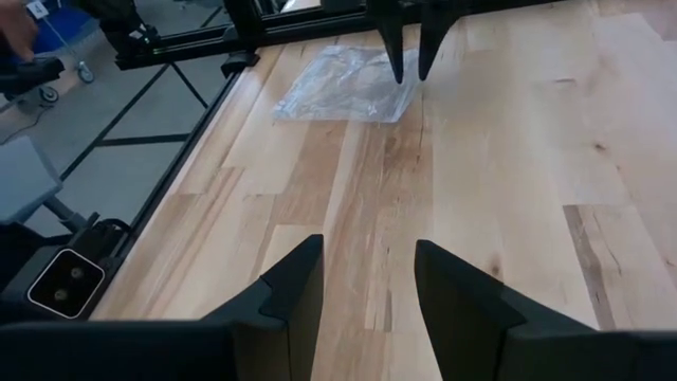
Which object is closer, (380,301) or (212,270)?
(380,301)

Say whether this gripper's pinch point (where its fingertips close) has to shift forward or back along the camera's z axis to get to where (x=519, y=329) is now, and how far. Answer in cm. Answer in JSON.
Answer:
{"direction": "back", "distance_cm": 5.2}

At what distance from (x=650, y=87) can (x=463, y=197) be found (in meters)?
0.201

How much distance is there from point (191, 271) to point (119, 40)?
0.527 meters

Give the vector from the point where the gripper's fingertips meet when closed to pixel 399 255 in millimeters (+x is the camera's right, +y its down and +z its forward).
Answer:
(32, 27, 138)

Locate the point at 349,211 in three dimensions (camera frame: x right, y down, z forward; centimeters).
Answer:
(0.8, 1.6, 28.5)

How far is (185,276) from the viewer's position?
0.280m

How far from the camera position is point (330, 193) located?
0.992 feet

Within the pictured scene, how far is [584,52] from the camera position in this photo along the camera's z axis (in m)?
0.348

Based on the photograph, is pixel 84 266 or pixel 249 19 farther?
pixel 249 19

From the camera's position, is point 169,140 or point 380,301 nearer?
point 380,301

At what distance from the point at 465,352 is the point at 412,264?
17.0 cm

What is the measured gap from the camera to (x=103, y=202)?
1742 millimetres

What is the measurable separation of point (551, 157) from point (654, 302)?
0.399 feet

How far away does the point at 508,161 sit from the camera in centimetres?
28.0

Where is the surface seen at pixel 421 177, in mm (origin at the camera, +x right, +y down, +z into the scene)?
(69, -12, 290)

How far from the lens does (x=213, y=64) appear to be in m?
0.562

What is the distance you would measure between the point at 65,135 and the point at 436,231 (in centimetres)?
290.7

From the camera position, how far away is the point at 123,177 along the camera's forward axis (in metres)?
1.848

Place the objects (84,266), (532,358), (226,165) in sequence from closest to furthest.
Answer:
1. (532,358)
2. (84,266)
3. (226,165)

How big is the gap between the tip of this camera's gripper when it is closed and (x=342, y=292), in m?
0.140

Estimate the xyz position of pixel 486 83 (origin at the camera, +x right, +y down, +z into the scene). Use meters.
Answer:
(0.150, -0.112, 0.352)

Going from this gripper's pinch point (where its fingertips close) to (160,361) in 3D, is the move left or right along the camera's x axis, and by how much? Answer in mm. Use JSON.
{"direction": "left", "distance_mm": 29}

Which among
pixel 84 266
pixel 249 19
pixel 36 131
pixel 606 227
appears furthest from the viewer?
pixel 36 131

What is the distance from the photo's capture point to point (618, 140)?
0.881 ft

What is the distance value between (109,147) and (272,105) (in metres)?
2.148

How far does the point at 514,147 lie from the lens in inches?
11.35
